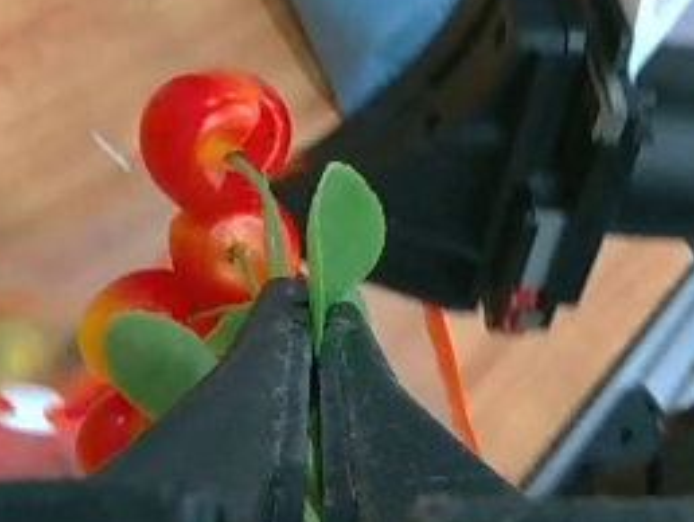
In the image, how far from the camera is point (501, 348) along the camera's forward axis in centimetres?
67.6

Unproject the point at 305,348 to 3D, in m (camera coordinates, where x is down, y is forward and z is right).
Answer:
(0.010, 0.120, -0.005)

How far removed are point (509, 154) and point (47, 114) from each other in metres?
0.340

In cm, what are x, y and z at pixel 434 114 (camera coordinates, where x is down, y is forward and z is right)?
(-3.9, 27.7, 2.3)

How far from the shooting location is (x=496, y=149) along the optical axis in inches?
10.80

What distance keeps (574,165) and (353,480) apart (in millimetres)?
195

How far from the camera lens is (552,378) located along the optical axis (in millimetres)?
696

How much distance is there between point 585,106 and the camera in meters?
0.253

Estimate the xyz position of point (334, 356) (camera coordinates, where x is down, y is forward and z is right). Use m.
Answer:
(0.010, 0.117, -0.001)

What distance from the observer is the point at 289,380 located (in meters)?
0.108

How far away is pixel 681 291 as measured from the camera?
805mm

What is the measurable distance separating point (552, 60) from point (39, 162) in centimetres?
35.0

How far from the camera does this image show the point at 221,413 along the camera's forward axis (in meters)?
0.098

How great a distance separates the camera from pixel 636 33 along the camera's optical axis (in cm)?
24.5

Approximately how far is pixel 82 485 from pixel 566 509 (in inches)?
0.64

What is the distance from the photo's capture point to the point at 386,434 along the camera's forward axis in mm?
94
